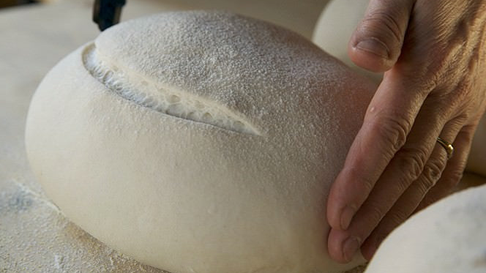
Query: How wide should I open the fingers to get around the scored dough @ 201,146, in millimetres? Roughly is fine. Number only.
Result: 195
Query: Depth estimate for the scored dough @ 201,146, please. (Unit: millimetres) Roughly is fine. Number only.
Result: 637
